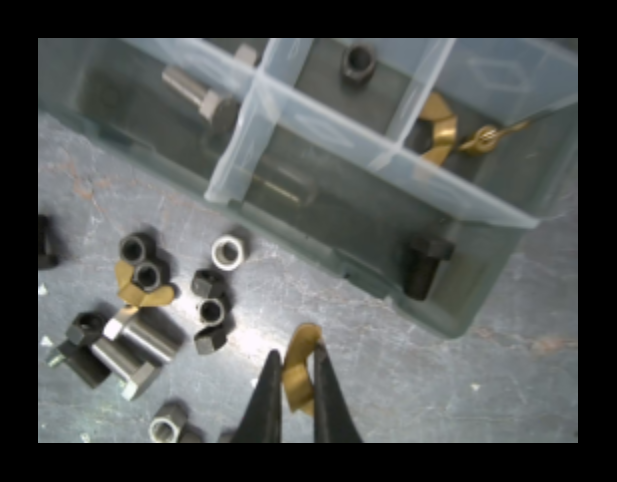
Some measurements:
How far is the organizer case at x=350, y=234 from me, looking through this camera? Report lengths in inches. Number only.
6.7
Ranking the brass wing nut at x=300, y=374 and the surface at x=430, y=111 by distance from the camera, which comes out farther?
surface at x=430, y=111
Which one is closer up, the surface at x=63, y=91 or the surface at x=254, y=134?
surface at x=254, y=134
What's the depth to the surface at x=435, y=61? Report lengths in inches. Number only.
4.5
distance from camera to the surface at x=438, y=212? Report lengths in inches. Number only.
6.6
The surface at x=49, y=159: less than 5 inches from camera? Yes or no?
No
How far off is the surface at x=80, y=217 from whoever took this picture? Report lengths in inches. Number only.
6.6
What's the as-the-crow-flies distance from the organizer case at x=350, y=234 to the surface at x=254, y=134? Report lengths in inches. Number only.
3.5
